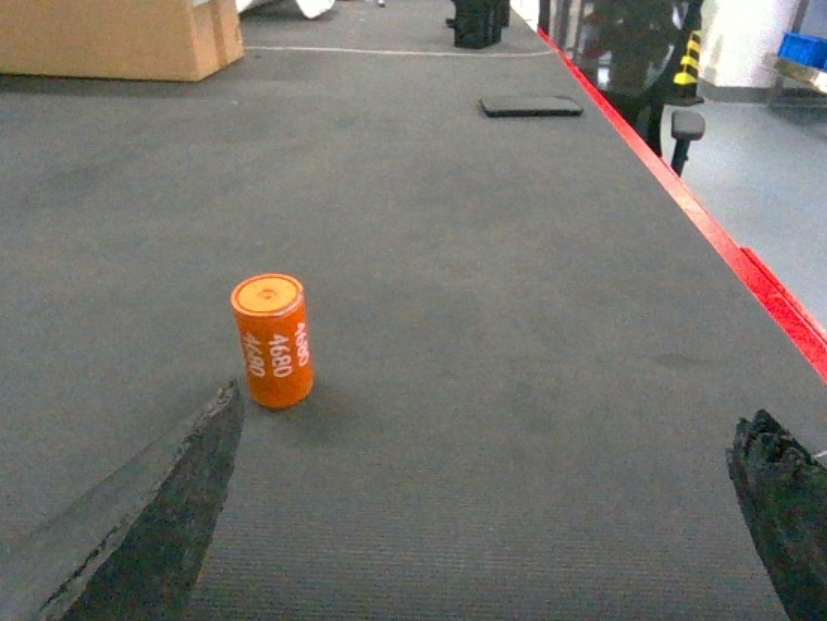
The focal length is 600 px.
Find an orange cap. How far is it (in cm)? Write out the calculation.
Location: (272, 341)
Endpoints: (262, 273), (290, 405)
Size in pixels = sqrt((290 - 262)**2 + (405 - 273)**2) = 135 px
Actual size ~ 9.0 cm
Depth = focal length * actual size / size in pixels = 600 * 9.0 / 135 = 40.0 cm
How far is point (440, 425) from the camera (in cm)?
39.5
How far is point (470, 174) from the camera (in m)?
0.790
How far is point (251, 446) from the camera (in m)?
0.377
